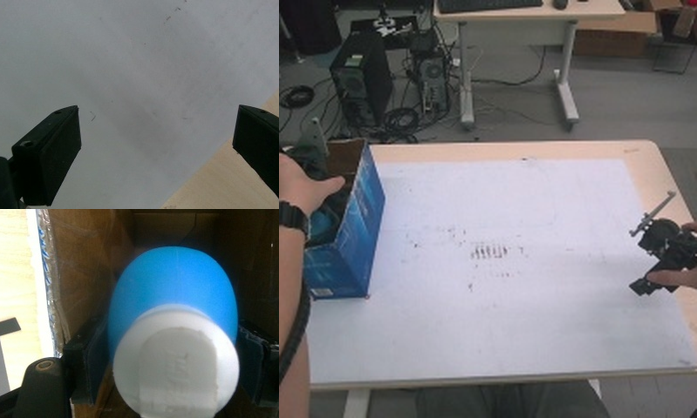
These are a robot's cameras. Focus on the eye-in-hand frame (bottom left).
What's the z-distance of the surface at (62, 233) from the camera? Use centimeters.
7.6

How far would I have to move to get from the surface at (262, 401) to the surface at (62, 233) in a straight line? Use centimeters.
10.0

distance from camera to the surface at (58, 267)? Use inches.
3.0

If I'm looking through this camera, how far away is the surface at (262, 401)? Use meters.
0.068

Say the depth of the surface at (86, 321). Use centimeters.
8.6

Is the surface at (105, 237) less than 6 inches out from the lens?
Yes

